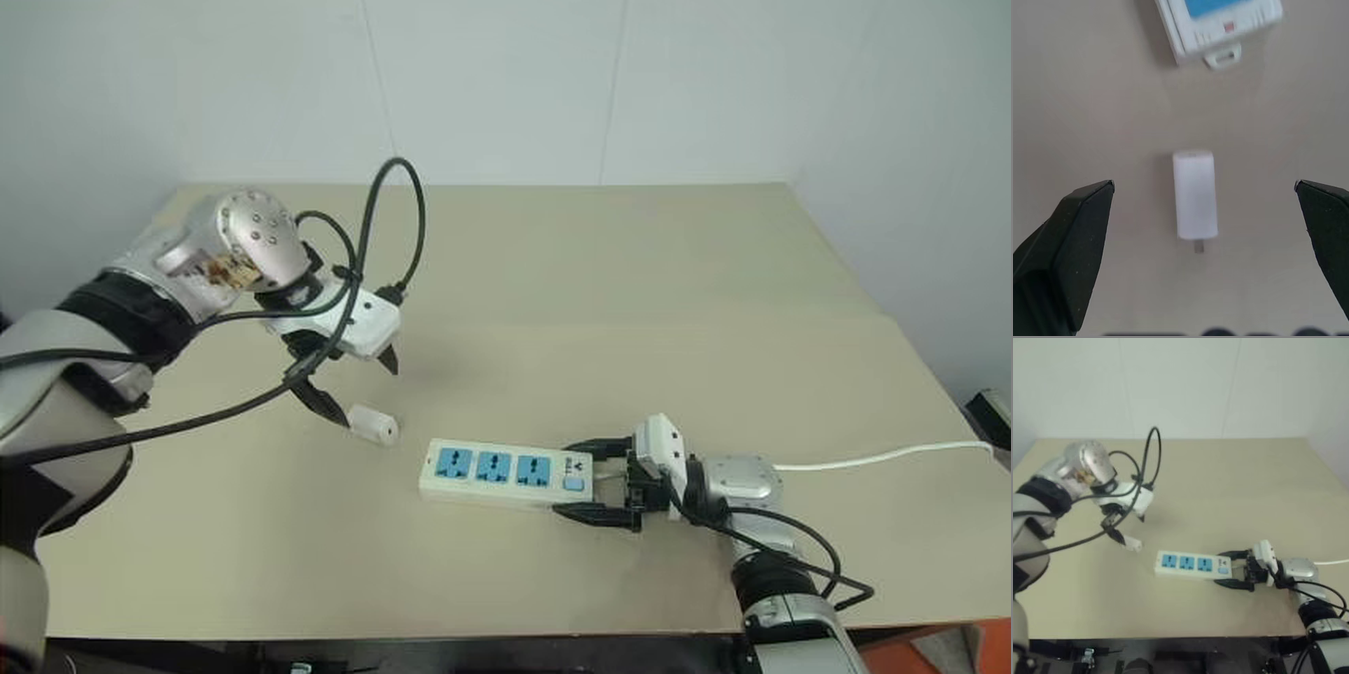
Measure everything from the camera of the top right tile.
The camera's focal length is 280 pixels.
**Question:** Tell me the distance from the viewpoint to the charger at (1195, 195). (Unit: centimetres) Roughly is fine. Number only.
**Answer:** 15

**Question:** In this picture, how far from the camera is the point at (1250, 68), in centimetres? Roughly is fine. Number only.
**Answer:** 17

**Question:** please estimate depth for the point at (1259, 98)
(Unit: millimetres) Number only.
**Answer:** 173

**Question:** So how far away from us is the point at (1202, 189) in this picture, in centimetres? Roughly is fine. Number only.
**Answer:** 15

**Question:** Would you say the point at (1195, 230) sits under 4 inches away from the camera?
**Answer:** nope

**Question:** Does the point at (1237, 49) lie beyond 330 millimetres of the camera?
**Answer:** nope

